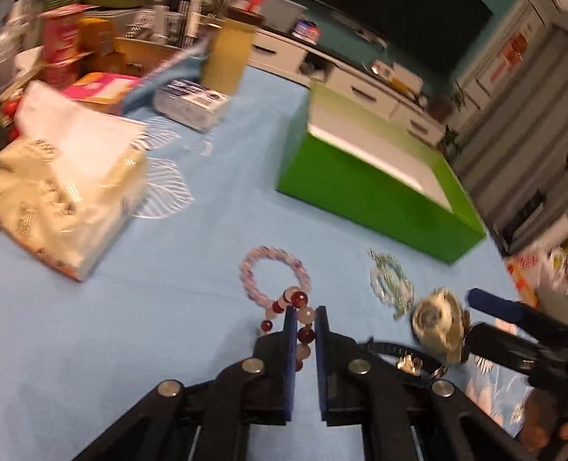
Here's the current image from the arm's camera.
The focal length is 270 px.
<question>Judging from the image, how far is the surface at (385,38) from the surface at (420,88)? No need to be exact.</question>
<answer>59 cm</answer>
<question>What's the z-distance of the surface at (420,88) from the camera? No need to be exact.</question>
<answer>195 cm</answer>
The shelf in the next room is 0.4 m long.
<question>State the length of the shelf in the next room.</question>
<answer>The shelf in the next room is 0.4 m long.</answer>
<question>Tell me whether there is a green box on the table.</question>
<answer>Yes, there is a green box on the table.</answer>
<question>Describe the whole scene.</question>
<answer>A black gripper reaches over a table with a blue cloth, where beaded bracelets and other small accessories lie near an open green box. A crinkled gold and white packet sits on the left, with assorted containers behind it. White drawers and a grey curtain are visible in the background.</answer>
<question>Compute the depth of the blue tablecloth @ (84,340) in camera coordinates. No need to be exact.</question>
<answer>12 cm</answer>
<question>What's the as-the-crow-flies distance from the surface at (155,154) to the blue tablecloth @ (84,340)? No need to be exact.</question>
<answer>18 cm</answer>
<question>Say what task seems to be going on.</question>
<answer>Picking up a beaded bracelet.</answer>
